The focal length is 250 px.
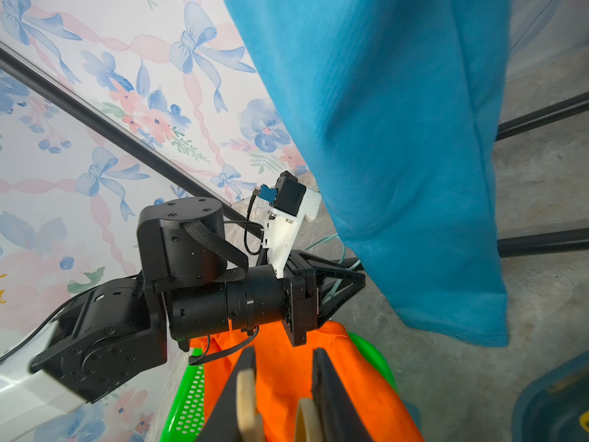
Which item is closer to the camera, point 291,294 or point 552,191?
point 291,294

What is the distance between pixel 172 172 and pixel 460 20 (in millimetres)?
445

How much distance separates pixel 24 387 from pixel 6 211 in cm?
60.7

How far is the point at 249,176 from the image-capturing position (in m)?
0.78

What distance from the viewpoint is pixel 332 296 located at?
0.30 metres

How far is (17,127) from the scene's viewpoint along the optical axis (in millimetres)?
584

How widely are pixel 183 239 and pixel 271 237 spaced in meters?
0.09

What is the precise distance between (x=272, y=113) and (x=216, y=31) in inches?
7.04

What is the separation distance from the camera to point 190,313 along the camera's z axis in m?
0.22

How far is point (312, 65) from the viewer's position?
0.09 m

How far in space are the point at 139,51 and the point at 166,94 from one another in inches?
3.71

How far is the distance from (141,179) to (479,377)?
0.89 meters

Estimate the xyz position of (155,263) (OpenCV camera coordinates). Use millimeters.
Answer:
(-112, 32, 196)

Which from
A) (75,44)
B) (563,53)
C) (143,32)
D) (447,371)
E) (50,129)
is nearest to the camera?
(447,371)

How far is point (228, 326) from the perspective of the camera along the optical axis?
234 mm

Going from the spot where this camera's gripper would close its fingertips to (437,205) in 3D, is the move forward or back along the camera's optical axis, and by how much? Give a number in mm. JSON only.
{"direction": "forward", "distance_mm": 66}

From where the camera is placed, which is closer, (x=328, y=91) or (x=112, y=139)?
(x=328, y=91)

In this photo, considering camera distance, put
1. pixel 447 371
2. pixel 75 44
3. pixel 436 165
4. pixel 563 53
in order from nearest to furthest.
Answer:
pixel 436 165 → pixel 447 371 → pixel 563 53 → pixel 75 44

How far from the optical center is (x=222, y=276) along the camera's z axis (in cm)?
23.0

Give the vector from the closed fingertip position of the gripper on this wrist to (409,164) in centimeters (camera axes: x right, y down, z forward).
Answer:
(6.4, -7.9, 4.1)

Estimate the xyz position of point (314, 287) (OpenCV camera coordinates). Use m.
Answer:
(0.018, 0.058, 0.235)

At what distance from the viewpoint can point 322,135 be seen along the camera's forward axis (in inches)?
4.07

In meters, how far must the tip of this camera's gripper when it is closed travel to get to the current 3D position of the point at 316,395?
0.02

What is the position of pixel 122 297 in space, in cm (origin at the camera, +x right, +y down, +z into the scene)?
(-14.9, 6.1, 20.9)

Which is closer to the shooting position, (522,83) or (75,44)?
(522,83)

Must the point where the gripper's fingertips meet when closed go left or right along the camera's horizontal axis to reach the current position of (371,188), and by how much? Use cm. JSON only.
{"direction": "right", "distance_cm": 4.6}

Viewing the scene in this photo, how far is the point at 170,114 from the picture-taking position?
2.136 feet
